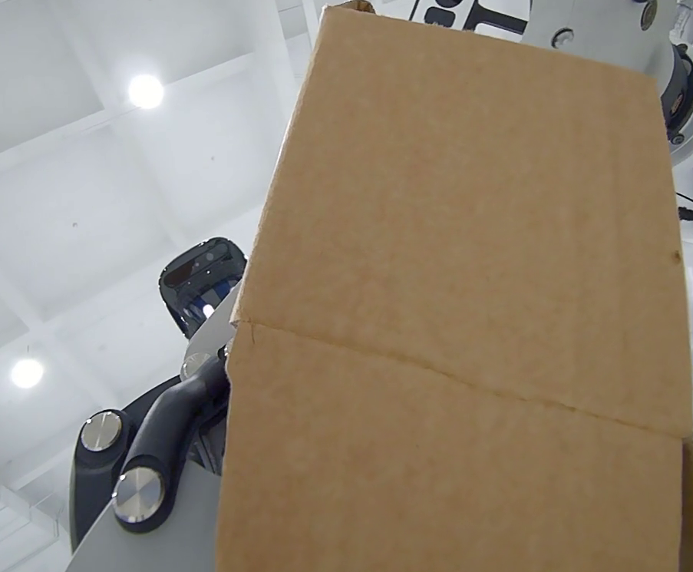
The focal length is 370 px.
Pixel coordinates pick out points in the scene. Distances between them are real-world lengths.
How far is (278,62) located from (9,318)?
12.867 ft

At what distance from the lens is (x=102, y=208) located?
3303 mm

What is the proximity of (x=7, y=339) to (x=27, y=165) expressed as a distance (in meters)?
1.97

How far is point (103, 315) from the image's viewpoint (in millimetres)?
3816

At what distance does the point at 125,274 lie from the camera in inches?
147.06

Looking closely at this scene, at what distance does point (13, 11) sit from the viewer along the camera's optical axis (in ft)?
7.26

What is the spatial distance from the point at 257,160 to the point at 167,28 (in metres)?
1.53

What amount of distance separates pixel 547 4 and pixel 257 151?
408.9 cm

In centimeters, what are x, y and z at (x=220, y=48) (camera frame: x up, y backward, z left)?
(232.2, -317.9, 125.4)

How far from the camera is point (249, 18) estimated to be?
314.3 centimetres

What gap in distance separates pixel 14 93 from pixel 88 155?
763 millimetres

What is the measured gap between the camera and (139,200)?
11.306 feet

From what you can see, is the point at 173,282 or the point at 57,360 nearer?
the point at 173,282

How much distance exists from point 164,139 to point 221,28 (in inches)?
48.30

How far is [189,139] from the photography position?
3.43 metres

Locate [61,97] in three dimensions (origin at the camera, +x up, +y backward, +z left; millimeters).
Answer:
(1648, -2681, 2544)

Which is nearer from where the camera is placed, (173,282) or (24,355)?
(173,282)

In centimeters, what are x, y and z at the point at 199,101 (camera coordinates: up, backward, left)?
(184.3, -331.4, 150.7)

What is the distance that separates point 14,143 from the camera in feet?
8.75

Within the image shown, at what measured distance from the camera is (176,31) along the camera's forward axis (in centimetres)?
291.8
